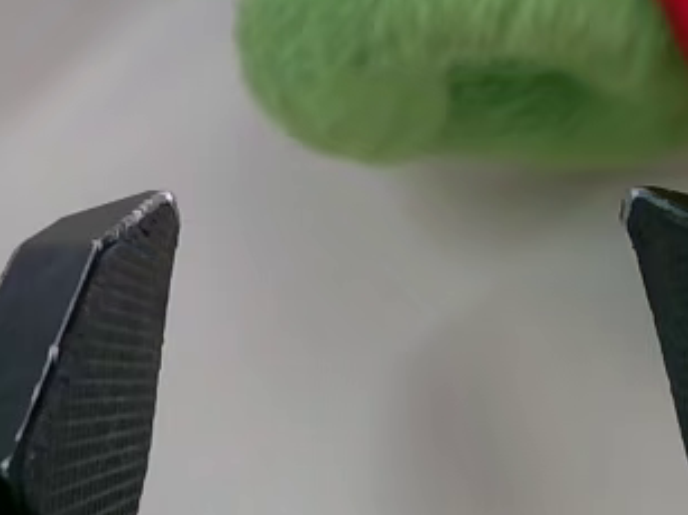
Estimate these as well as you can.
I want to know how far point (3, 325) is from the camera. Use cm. 6.8 centimetres
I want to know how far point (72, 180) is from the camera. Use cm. 19.7 centimetres
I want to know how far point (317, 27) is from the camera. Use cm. 11.9 centimetres
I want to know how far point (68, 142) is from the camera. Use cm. 20.2 centimetres
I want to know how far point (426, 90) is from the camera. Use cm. 12.7 centimetres
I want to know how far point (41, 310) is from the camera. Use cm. 6.9 centimetres
